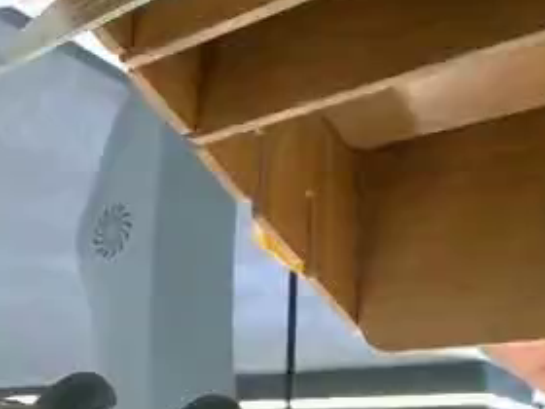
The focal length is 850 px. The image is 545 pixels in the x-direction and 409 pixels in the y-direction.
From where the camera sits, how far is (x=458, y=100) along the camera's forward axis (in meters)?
0.236

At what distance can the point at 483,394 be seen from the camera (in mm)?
5497

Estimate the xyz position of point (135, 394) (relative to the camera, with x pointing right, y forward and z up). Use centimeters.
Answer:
(-20.9, 124.8, -28.7)

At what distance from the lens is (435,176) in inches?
9.76

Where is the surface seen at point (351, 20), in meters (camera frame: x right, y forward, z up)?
(0.016, 0.182, 0.039)

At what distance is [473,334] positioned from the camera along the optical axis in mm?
224

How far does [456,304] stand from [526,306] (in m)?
0.018

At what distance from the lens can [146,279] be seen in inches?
51.33

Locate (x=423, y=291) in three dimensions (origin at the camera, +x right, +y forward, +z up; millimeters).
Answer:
(41, 236, -24)

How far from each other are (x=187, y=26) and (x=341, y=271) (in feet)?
0.325

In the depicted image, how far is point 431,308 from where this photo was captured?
0.233 m

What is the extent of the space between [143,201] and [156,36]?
120.0cm

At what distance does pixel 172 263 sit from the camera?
52.96 inches

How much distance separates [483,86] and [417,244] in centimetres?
4.7

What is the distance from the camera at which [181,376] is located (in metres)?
1.297

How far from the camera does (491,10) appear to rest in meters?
0.162
